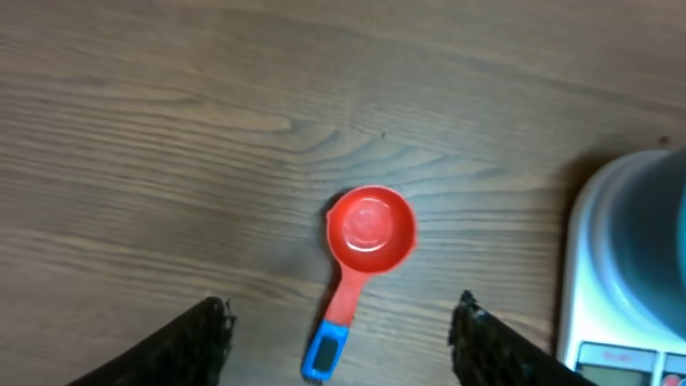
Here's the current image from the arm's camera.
Prompt: Am I, at my fingertips, closer than 200 mm to the red scoop at [369, 232]? (yes/no)
Response: Yes

